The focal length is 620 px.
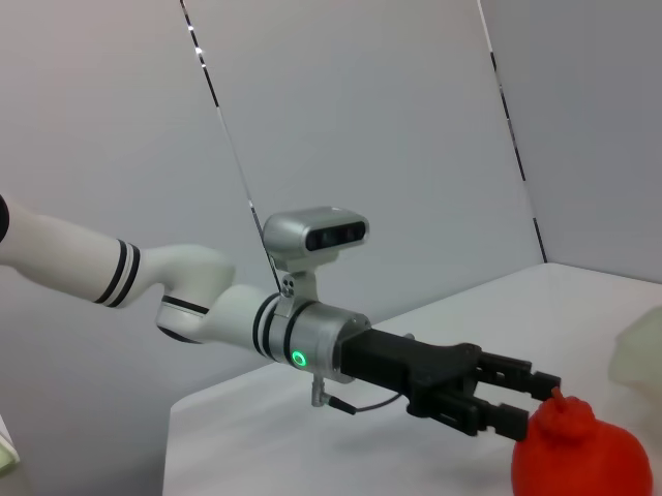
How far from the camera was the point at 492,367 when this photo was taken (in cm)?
45.4

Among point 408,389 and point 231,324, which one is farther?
point 231,324

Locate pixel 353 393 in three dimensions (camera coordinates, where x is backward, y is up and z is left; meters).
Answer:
(-0.713, -0.164, -0.017)

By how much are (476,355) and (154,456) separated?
61.4 cm

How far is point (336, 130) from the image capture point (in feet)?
2.97

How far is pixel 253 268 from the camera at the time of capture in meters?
0.91

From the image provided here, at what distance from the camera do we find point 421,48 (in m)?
0.92

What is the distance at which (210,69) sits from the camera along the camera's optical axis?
0.85 metres

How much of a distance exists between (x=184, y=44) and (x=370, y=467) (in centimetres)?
59.7

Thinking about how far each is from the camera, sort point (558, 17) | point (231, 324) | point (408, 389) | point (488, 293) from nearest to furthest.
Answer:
1. point (408, 389)
2. point (231, 324)
3. point (558, 17)
4. point (488, 293)

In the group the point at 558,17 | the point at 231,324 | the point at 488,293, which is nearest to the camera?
the point at 231,324

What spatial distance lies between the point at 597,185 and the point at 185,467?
599mm

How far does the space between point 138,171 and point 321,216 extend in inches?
17.69

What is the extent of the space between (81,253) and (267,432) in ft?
0.92

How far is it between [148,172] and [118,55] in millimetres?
154

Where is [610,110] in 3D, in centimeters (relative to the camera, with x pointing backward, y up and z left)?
(-73.5, 16.3, -31.7)

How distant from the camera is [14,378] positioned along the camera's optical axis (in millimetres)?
838

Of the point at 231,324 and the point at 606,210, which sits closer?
the point at 231,324

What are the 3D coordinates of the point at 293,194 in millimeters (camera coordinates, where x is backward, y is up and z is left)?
(-905, 80, 65)

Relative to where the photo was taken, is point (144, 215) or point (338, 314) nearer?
point (338, 314)

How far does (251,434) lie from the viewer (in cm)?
68.8

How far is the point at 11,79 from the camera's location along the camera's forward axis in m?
0.79

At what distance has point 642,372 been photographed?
482 mm
